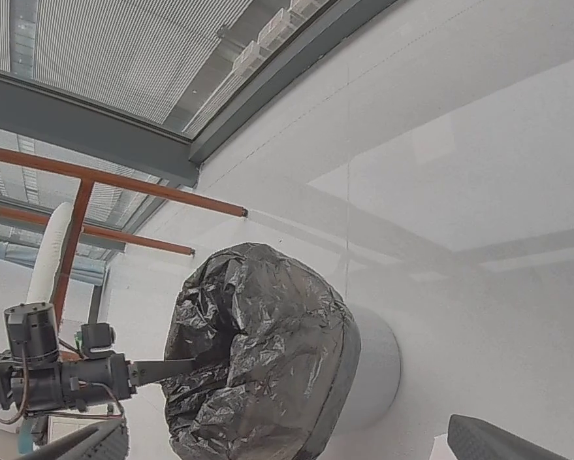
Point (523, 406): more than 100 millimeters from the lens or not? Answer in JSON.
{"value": true}

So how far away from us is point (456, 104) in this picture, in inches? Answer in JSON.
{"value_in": 16.5}

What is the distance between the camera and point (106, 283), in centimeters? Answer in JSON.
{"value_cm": 260.2}

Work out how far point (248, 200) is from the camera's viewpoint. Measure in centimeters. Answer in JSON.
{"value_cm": 85.0}

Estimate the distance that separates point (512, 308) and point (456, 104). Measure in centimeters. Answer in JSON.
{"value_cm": 27.5}

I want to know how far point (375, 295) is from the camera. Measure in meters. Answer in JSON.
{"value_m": 0.460}

